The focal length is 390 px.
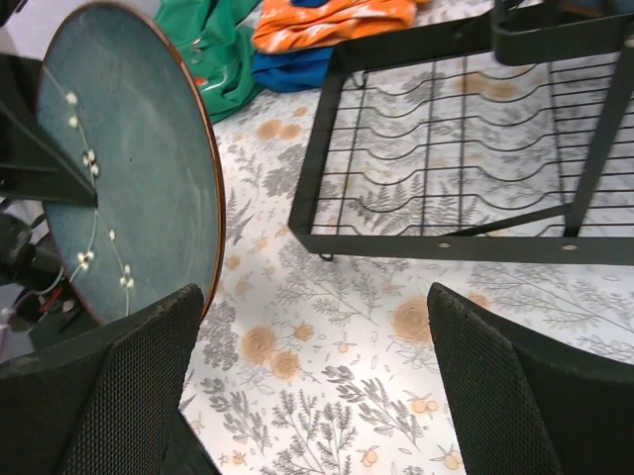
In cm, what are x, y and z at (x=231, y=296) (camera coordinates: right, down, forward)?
(-10.3, 6.6, 46.7)

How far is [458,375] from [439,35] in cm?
46.1

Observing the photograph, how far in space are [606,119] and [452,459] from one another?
0.880ft

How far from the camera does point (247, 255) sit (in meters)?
0.488

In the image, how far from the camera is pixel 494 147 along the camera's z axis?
42.6 cm

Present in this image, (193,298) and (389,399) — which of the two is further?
(389,399)

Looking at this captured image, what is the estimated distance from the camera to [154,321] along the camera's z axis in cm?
10.5

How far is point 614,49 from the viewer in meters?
0.165

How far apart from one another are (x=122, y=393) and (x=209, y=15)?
710mm

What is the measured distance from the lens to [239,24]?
2.368ft

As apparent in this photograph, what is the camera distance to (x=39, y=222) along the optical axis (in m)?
0.699

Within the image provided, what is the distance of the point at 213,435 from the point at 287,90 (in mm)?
487

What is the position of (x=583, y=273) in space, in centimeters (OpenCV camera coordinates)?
(23.6, 2.8, 34.1)

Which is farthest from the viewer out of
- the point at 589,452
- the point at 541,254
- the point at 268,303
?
the point at 268,303

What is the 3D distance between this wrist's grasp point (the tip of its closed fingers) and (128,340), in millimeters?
73

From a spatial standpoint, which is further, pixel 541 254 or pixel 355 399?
pixel 355 399

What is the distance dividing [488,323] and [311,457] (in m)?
0.310

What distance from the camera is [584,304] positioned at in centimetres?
32.9

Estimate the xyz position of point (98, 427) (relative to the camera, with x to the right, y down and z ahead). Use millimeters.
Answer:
(-45, 38, 79)

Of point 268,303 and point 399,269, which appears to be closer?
point 399,269

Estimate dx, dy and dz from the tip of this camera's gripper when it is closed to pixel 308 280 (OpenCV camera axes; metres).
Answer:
(-0.008, 0.024, 0.290)

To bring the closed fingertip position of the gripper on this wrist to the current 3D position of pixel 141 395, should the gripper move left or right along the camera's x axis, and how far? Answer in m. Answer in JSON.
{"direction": "left", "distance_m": 0.043}

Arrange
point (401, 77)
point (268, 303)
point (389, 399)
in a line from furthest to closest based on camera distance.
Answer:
point (401, 77) > point (268, 303) > point (389, 399)

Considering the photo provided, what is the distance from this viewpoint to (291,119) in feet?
1.905

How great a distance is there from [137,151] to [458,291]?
299 millimetres

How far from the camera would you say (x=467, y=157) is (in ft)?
1.424

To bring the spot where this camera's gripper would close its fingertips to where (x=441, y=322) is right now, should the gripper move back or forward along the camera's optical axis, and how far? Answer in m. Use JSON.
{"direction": "back", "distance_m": 0.020}
